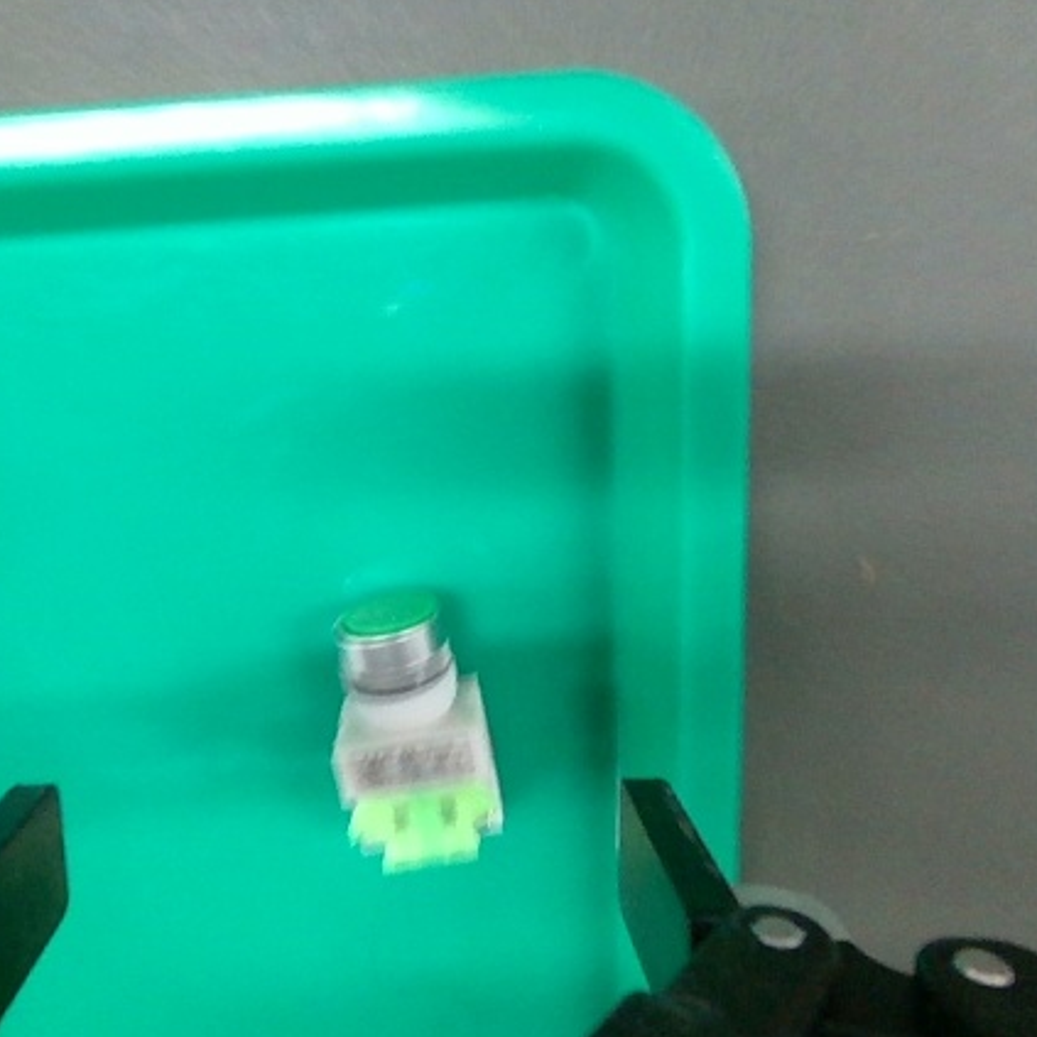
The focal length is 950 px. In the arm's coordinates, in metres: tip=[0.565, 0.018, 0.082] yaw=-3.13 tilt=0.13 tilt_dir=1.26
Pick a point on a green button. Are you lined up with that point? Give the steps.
Green button: at (410, 729)
Spot straight below the gripper: (374, 681)
Error right in the picture: about 0.009 m
Error up in the picture: about -0.013 m
Picture right, in the arm's axes = (cos(yaw), sin(yaw)) = (cos(-3.13), sin(-3.13)) = (-1.000, -0.012)
Picture up, in the arm's axes = (-sin(yaw), cos(yaw)) = (0.012, -1.000)
Move = error right * picture right + error up * picture up = 0.009 * (-1.000, -0.012) + (-0.013) * (0.012, -1.000) = (-0.009, 0.013) m
Target = tip + move = (0.565, 0.018) + (-0.009, 0.013) = (0.556, 0.031) m
Length of the move = sqrt((-0.009)^2 + 0.013^2) = 0.016 m
Lined up (within 0.02 m)? 0.016 < 0.02, so yes
